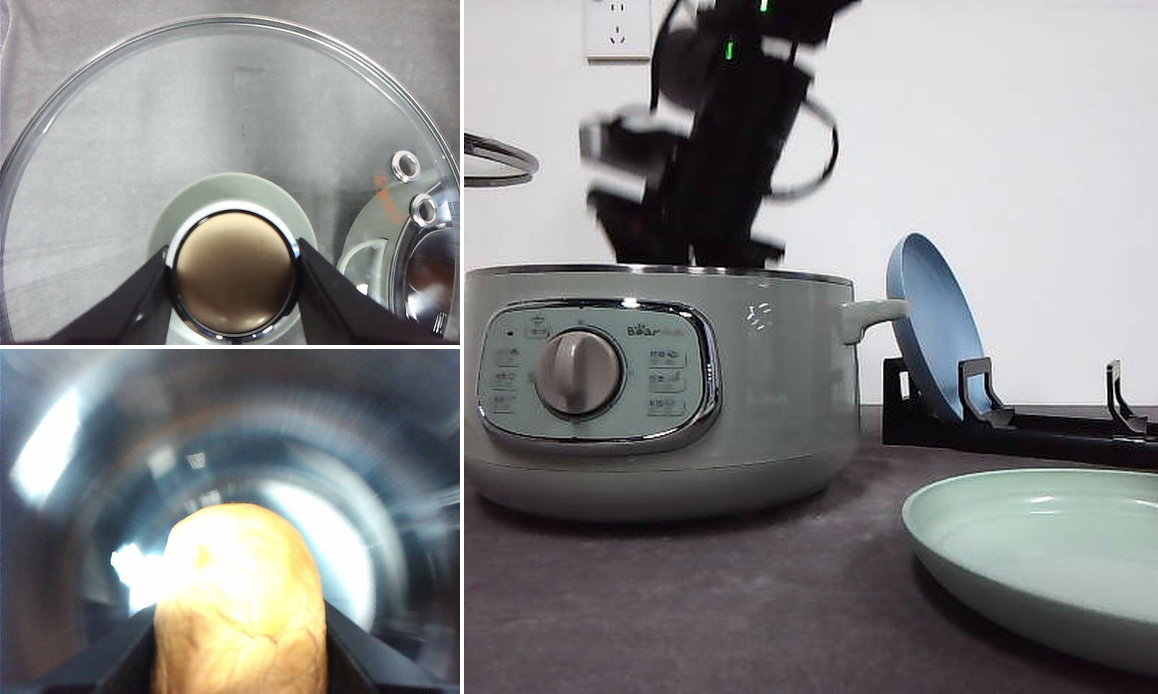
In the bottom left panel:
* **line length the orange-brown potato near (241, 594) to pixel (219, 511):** 1.2 inches
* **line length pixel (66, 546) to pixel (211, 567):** 3.6 inches
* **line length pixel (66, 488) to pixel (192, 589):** 3.3 inches
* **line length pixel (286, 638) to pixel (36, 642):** 4.5 inches
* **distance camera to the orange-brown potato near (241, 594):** 3.3 inches
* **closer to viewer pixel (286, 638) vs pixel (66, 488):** pixel (286, 638)
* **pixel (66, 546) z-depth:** 5.8 inches
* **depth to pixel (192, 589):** 3.4 inches
